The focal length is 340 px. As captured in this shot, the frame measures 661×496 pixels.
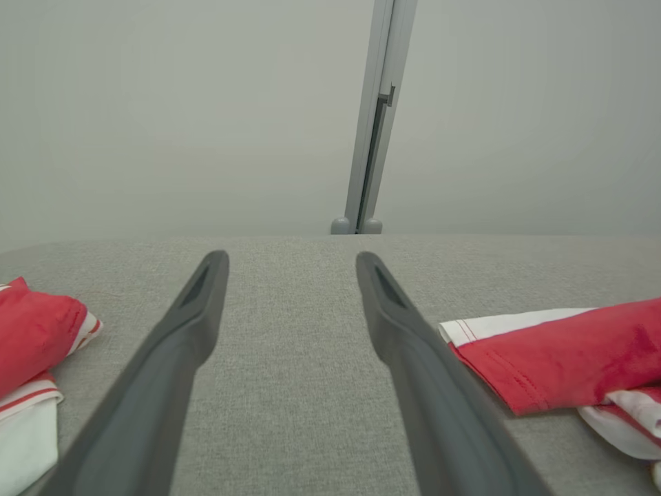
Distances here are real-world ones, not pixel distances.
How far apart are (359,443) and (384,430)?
1.7 centimetres

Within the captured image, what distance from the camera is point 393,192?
701 mm

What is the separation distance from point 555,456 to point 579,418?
1.46 inches

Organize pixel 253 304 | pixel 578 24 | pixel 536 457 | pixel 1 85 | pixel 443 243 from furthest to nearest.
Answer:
pixel 578 24 → pixel 1 85 → pixel 443 243 → pixel 253 304 → pixel 536 457

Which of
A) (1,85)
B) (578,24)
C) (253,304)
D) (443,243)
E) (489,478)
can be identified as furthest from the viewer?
(578,24)

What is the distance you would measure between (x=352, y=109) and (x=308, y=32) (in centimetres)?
14.4

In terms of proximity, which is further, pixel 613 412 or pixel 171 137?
pixel 171 137

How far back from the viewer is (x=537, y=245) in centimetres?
43.2

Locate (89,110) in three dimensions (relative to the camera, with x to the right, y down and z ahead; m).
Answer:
(-0.407, -0.233, 0.526)

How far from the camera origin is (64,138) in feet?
1.778

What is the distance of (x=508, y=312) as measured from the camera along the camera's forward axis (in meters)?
0.299

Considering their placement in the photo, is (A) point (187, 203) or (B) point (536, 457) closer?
(B) point (536, 457)

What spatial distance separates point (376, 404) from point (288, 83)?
20.42 inches

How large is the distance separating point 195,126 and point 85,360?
46.4 cm

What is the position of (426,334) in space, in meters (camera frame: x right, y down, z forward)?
(0.021, 0.019, 0.076)

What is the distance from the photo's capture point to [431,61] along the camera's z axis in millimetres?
576

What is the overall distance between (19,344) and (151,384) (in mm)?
185

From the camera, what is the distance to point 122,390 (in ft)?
0.195

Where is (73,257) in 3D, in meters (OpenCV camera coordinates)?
(-0.270, 0.010, 0.331)

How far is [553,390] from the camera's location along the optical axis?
0.210 meters

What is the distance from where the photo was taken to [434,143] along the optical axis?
65.7cm

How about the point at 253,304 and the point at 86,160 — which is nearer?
the point at 253,304

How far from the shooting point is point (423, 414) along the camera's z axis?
63mm
